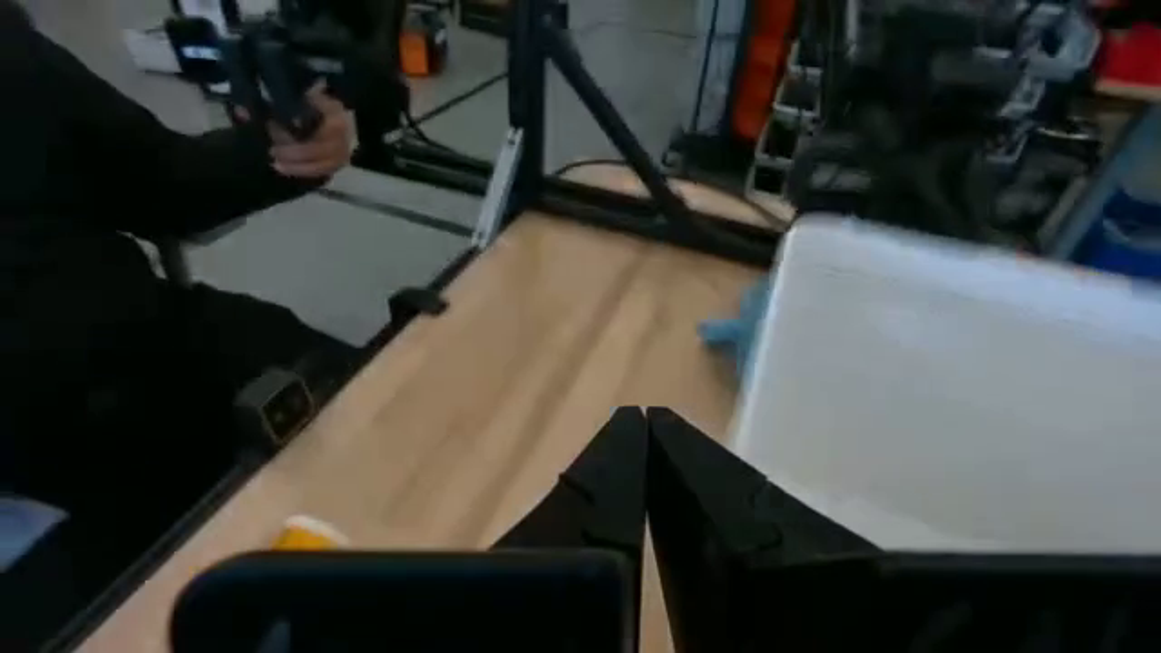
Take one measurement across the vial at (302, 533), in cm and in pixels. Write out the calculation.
True span ≈ 3.7 cm
Edges: (282, 533), (341, 533)
Span in the image = 341 − 282 = 59 px
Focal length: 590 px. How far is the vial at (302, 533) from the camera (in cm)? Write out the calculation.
Depth = focal length × true span ÷ span in the image = 590 × 3.7 ÷ 59 = 37.0 cm
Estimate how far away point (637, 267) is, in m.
0.691
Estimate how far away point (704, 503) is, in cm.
6.8
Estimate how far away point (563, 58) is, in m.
0.660
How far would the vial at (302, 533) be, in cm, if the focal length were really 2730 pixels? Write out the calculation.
Depth = focal length × true span ÷ span in the image = 2730 × 3.7 ÷ 59 = 171.2 cm
